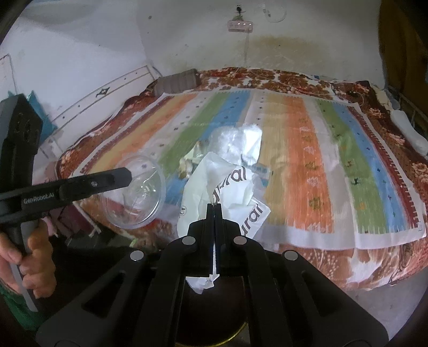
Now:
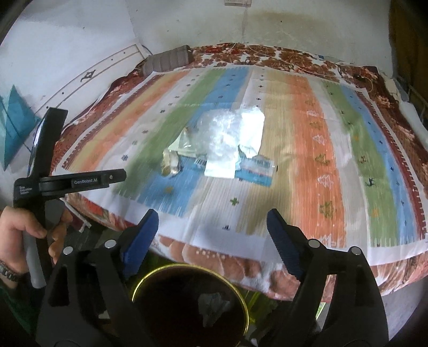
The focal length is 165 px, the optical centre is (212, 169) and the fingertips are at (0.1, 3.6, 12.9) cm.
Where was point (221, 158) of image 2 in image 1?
[228, 163]
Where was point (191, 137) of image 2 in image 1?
[203, 148]
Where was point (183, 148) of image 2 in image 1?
[196, 157]
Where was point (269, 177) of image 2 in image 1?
[266, 180]
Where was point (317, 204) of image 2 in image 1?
[306, 199]
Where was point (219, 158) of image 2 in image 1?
[226, 163]
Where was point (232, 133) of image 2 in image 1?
[236, 144]
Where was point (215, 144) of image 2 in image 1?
[223, 152]
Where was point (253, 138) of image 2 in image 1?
[253, 150]
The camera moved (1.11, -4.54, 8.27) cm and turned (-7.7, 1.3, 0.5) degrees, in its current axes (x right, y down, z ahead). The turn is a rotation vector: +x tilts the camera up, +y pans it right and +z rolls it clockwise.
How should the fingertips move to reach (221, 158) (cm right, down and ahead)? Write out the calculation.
Same point in image 1: (228, 163)
Lens distortion: too large to triangulate
Depth by eye ~ 33.2 cm
Right of the camera ~ 2.0 cm
Down from the camera ~ -2.2 cm
From the fingertips = (right, down, depth) - fingertips = (2.0, -2.2, 33.2) - (0.1, 3.6, 12.9) = (1.9, -5.8, 20.3) cm
Between the fingers? no
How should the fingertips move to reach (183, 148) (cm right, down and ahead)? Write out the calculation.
Same point in image 1: (196, 157)
Lens distortion: too large to triangulate
Depth by eye ~ 36.3 cm
Right of the camera = (x - centre x) * depth / focal length = (183 - 212) * 36.3 / 165 = -6.4 cm
Down from the camera = (y - centre y) * depth / focal length = (148 - 169) * 36.3 / 165 = -4.6 cm
From the fingertips = (right, down, depth) - fingertips = (-6.4, -4.6, 36.3) - (0.1, 3.6, 12.9) = (-6.5, -8.2, 23.4) cm
Between the fingers? no
